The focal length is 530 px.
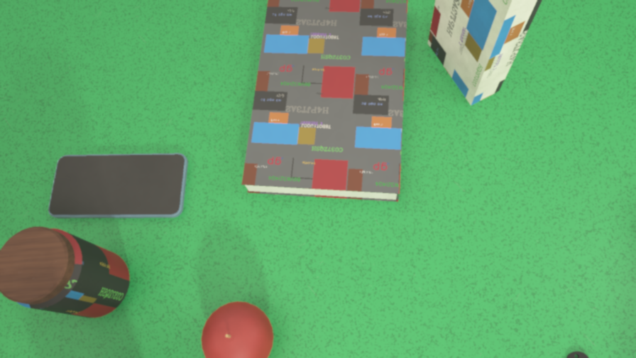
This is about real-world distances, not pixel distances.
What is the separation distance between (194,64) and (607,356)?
1.776 ft

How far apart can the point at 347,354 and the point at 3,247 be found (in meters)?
0.33

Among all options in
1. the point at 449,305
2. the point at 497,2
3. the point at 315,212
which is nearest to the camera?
the point at 497,2

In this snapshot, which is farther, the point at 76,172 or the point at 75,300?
the point at 76,172

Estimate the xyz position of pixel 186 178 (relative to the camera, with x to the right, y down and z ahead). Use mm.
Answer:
(-148, 0, 598)

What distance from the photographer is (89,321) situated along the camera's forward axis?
55.7 centimetres

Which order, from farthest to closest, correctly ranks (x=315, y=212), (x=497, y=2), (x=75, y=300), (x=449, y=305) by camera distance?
(x=315, y=212), (x=449, y=305), (x=75, y=300), (x=497, y=2)

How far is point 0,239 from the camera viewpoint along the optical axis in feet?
1.96

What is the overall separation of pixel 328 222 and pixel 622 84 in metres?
0.36

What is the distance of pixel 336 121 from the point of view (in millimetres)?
574

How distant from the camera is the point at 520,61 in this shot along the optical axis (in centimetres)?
61.0

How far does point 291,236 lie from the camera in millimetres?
567

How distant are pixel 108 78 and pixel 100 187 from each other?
145mm

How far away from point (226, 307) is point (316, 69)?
27.5 centimetres

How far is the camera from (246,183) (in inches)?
22.06

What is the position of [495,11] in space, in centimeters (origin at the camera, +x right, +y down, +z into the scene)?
(15.2, -14.3, 45.4)

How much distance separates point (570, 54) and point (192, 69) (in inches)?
17.42

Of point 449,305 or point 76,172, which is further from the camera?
point 76,172

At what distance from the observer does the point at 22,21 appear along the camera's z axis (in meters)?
0.69

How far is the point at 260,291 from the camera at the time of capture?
0.55 metres

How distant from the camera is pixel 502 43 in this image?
490 mm

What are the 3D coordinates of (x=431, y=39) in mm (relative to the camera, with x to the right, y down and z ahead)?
(130, -160, 612)
